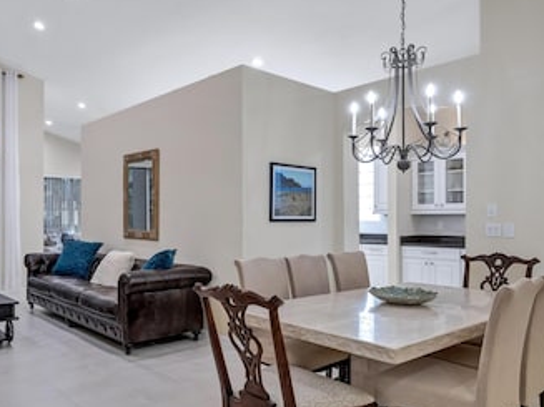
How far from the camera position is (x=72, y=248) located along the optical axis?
555cm

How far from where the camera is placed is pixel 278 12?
489cm

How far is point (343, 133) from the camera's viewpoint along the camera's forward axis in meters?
5.67

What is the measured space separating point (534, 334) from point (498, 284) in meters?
1.44

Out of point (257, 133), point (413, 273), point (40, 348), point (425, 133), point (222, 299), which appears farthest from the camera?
point (413, 273)

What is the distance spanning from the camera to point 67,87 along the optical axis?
7.48 metres

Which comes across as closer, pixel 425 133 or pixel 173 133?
pixel 425 133

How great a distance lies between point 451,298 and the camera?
2975mm

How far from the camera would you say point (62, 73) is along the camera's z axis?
703cm

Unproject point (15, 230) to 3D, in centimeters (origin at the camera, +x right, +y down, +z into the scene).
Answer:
(-421, 43, 718)

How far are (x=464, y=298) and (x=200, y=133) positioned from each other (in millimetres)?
2997

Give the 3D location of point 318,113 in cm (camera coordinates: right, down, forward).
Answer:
(46, -98, 547)

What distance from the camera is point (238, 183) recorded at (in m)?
4.55

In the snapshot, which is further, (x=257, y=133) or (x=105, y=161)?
(x=105, y=161)

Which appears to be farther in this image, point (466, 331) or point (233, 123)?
point (233, 123)

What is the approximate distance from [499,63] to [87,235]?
539cm

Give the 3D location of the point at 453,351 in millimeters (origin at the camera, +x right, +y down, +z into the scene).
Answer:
(949, 807, 2701)

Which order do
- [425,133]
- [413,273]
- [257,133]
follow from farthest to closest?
[413,273], [257,133], [425,133]

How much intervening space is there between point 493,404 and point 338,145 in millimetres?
4009

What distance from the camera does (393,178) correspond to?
6033 millimetres

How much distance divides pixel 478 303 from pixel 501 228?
160 cm

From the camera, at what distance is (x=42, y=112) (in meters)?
7.71

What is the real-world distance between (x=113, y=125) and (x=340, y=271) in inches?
159
